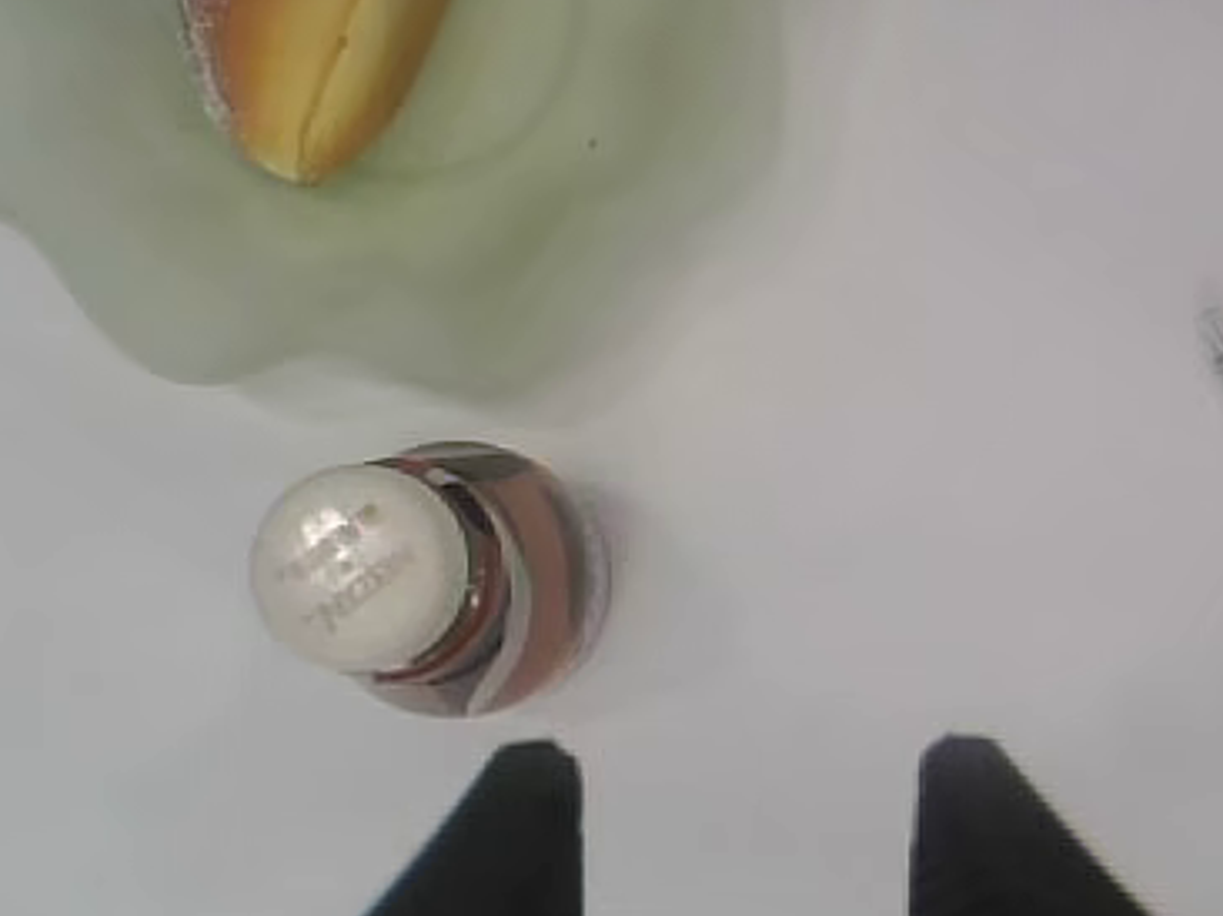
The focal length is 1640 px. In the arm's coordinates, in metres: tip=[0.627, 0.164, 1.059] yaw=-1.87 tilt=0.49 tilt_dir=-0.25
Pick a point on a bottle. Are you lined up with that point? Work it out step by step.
Bottle: pixel (432, 573)
Going straight down, the gripper lands at: (758, 695)
Error right in the picture ≈ -0.050 m
Error up in the picture ≈ 0.025 m
Picture right, in the arm's axes = (cos(yaw), sin(yaw)) = (cos(-1.87), sin(-1.87)) = (-0.295, -0.956)
Picture up, in the arm's axes = (-sin(yaw), cos(yaw)) = (0.956, -0.295)
Move = error right · picture right + error up · picture up = -0.050 · (-0.295, -0.956) + 0.025 · (0.956, -0.295) = (0.039, 0.040) m
Goal = tip + move = (0.627, 0.164) + (0.039, 0.040) = (0.666, 0.204) m
Distance to move = √(0.039² + 0.040²) = 0.056 m
Lined up (within 0.02 m)? 0.056 ≥ 0.02, so no
